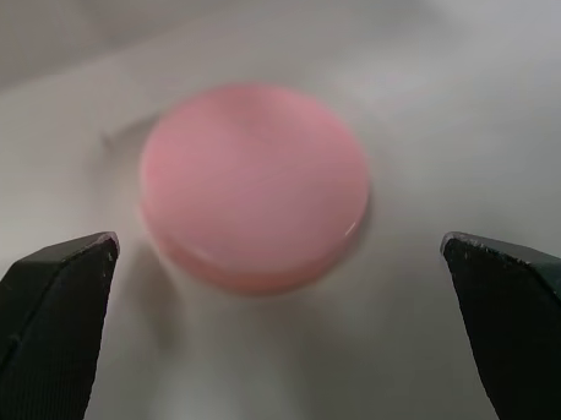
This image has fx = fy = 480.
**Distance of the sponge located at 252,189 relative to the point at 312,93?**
About 4.7 cm apart.

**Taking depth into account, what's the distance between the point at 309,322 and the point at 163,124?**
About 5.9 cm.

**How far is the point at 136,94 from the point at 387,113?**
Just about 7.3 cm.

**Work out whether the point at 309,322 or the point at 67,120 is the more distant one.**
The point at 67,120 is farther.

